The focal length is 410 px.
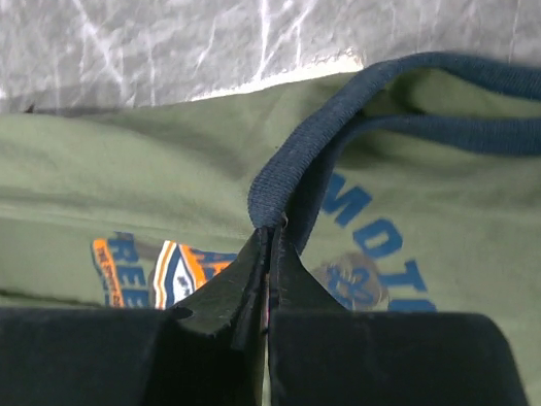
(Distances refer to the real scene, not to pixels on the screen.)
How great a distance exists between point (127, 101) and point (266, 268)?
0.663ft

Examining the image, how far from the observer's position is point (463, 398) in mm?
29

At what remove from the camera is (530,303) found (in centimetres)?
19.3

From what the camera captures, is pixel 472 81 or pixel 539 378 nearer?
pixel 472 81

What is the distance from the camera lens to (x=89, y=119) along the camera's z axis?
269mm

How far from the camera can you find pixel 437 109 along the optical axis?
7.19 inches

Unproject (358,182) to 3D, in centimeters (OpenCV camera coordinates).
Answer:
(4.5, -1.0, 20.8)

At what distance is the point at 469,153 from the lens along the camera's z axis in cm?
18.2

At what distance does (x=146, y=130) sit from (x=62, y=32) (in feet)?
0.314

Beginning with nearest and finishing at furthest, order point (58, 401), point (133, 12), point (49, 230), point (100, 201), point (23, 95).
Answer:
point (58, 401)
point (133, 12)
point (100, 201)
point (23, 95)
point (49, 230)

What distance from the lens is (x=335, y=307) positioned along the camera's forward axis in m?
0.081

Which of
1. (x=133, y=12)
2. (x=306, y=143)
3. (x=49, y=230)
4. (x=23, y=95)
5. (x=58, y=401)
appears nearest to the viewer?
(x=58, y=401)

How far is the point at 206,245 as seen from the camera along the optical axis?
0.857ft

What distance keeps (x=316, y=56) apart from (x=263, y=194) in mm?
98

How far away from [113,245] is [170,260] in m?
0.052

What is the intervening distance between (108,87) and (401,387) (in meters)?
0.281

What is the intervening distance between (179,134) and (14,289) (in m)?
0.263

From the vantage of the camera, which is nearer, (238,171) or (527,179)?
(527,179)

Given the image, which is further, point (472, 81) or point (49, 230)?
point (49, 230)

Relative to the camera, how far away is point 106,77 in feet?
0.876

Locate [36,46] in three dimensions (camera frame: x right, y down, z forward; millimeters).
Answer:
(-165, -110, 285)

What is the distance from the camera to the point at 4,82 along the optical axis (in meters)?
0.311

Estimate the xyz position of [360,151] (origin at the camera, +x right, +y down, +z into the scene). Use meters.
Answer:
(0.045, -0.026, 0.203)
